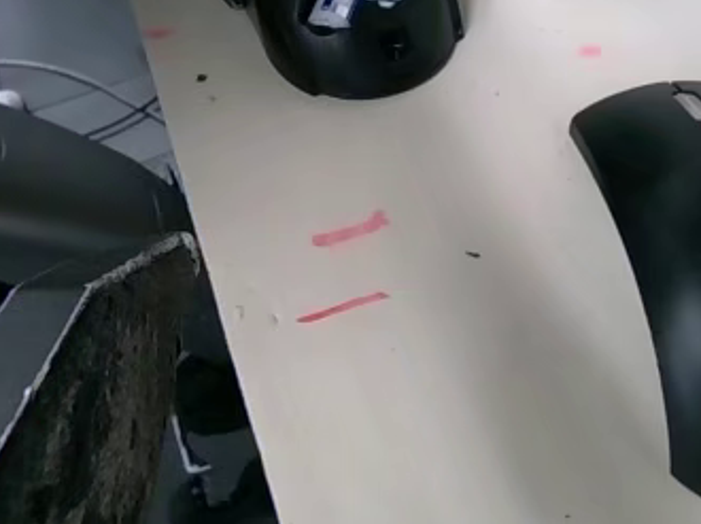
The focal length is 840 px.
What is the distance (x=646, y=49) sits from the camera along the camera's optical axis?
0.232 meters

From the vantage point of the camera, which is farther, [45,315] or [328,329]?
[328,329]

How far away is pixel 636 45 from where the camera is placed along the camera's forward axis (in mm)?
233

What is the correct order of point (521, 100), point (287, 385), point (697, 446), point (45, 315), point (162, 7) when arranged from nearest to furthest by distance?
point (45, 315), point (697, 446), point (287, 385), point (521, 100), point (162, 7)

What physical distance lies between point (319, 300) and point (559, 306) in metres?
0.059

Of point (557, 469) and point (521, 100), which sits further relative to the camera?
point (521, 100)

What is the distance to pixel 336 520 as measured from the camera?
0.179m

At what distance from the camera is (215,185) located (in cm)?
22.9

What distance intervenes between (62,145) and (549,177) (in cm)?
31.5

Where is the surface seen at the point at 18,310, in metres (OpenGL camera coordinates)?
(-0.029, -0.004, -0.073)

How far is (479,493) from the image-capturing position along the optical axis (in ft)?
0.584

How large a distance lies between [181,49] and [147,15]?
0.021m

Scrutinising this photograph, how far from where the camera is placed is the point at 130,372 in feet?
0.271

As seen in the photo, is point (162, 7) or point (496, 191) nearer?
point (496, 191)

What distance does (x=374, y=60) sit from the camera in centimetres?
23.1

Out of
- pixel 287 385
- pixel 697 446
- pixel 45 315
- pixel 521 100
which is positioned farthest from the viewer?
pixel 521 100

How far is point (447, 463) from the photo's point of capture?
7.16 inches

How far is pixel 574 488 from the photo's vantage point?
176mm

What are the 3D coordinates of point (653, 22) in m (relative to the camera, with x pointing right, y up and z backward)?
(0.090, 0.072, -0.237)

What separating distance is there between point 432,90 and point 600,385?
0.321ft

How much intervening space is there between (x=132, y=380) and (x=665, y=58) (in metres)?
0.198

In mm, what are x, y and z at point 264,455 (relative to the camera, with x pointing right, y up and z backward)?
(-19, -43, -189)

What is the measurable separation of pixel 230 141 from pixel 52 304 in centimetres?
16.8
